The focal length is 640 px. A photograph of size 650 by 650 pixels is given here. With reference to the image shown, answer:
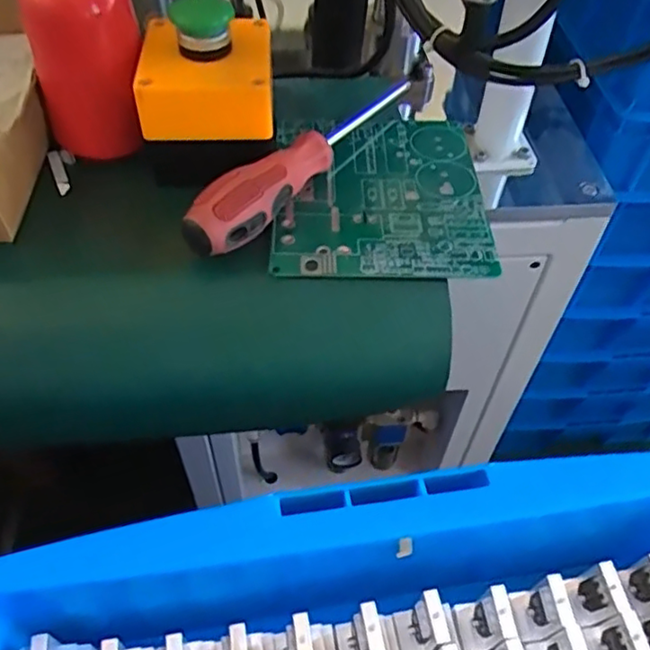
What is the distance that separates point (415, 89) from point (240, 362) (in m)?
0.396

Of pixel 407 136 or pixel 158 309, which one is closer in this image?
pixel 158 309

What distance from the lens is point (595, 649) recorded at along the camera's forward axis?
0.350 meters

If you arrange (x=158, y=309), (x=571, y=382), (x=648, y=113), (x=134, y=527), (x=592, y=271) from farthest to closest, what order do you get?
1. (x=571, y=382)
2. (x=592, y=271)
3. (x=648, y=113)
4. (x=158, y=309)
5. (x=134, y=527)

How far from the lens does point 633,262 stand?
850 millimetres

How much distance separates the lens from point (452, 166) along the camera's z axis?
0.394 meters

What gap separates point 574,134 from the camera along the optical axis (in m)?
0.605

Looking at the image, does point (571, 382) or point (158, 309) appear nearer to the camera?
point (158, 309)

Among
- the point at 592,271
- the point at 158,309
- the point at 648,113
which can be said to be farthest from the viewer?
the point at 592,271

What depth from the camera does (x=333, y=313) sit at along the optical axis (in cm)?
33.7

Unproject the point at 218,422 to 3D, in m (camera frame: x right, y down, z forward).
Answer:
(-0.061, 0.056, 0.366)

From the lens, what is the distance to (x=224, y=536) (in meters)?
0.308

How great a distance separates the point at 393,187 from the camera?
381mm

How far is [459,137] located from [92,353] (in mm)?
262

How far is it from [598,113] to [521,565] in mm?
549

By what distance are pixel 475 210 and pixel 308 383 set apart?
0.451 ft

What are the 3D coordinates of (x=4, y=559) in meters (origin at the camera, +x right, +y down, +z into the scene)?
(-0.147, 0.108, 0.294)

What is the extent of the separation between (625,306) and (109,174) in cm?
78.3

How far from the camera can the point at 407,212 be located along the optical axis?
0.368 m

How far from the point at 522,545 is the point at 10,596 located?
0.866 feet

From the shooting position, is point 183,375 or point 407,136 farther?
point 407,136

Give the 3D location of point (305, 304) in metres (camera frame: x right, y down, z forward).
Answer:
(-0.010, -0.011, 0.336)

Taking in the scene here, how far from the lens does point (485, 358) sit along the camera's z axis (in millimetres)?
704
